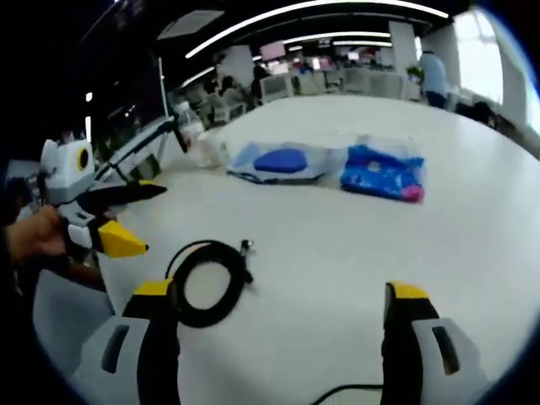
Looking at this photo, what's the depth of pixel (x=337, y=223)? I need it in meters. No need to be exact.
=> 0.21
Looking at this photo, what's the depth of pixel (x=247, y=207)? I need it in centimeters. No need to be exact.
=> 27
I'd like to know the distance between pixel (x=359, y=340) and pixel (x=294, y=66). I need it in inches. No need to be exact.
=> 164
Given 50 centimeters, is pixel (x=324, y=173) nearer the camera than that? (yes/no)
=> Yes
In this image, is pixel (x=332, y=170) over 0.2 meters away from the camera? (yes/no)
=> Yes
